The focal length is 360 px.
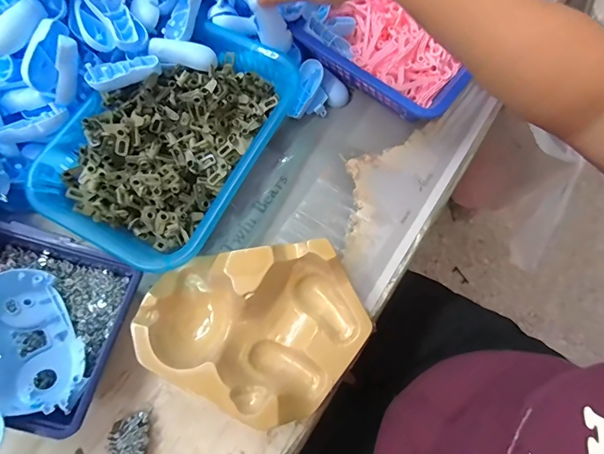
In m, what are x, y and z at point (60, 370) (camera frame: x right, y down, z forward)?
(-0.208, 0.123, 0.320)

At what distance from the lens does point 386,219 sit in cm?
38.0

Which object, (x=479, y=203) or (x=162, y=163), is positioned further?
(x=479, y=203)

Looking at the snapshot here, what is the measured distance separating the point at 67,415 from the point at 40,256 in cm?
14.9

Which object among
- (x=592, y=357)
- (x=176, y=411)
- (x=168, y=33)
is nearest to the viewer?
(x=176, y=411)

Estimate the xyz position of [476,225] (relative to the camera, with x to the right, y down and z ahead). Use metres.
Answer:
(0.534, -0.005, 1.091)

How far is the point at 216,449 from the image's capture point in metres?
0.33

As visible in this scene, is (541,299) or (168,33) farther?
(541,299)

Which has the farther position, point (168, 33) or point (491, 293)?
point (491, 293)

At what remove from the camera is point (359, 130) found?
1.352 ft

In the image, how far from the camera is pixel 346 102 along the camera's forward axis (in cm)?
42.4

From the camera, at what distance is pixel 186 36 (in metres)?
0.38

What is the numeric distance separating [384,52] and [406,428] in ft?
1.31

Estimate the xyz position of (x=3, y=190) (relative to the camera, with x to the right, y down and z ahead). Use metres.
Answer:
(-0.286, -0.036, 0.352)

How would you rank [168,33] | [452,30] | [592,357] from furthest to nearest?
1. [592,357]
2. [168,33]
3. [452,30]

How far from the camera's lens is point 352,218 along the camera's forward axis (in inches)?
15.18

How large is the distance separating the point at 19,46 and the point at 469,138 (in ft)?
1.48

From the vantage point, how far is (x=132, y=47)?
13.52 inches

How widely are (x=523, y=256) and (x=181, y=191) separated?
83.9cm

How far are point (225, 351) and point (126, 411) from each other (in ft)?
0.39

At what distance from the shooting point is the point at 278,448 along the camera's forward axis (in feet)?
1.07

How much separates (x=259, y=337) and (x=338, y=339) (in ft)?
0.23

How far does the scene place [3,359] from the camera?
31.0cm
